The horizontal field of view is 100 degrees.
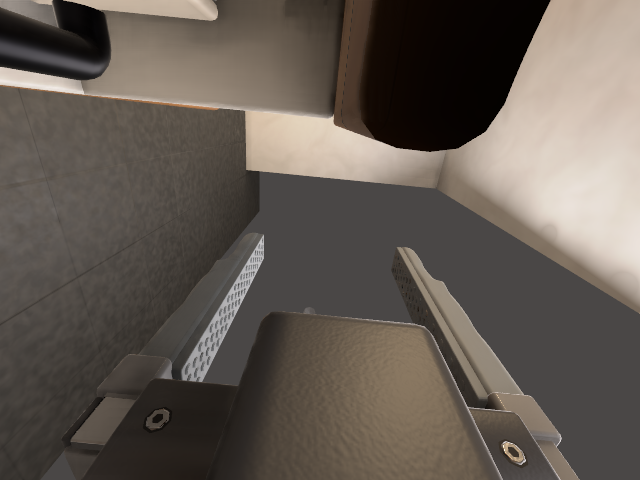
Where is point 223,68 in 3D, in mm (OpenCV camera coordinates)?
(-60, -106, 168)

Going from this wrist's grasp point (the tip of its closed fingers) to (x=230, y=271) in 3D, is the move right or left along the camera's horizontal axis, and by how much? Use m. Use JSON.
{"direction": "left", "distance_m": 0.045}

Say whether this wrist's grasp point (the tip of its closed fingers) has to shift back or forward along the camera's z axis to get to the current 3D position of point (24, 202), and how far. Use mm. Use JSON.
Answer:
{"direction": "forward", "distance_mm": 817}

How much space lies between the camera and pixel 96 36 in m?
0.092

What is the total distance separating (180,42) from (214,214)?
2762mm

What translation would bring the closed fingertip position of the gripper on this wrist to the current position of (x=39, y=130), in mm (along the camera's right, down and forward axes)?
(-1056, -418, 844)

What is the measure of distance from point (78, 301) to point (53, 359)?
0.247 m

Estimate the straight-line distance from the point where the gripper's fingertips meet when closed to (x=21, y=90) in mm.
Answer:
1403

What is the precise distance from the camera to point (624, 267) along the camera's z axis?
133.8 cm

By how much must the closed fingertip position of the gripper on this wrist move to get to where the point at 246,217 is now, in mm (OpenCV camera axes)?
(-1071, -334, 3751)

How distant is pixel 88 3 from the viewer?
0.122 meters

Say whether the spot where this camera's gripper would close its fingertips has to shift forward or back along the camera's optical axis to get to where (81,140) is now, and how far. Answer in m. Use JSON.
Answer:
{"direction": "forward", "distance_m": 1.020}

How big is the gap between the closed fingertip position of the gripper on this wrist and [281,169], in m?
3.664

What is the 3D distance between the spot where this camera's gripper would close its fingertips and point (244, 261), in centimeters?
5.6

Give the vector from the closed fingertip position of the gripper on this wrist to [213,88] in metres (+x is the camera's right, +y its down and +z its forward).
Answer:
(-0.073, -0.104, 0.004)

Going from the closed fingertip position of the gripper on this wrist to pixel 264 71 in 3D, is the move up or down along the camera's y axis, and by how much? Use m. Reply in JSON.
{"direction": "up", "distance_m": 0.112}

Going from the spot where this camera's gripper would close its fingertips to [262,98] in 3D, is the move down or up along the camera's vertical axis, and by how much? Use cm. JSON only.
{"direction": "up", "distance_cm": 9.9}

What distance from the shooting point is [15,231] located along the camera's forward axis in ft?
3.168

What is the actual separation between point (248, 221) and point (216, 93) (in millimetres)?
4007

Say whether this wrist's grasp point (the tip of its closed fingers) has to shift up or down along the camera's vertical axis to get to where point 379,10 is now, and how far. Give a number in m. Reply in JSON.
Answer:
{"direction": "up", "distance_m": 0.067}
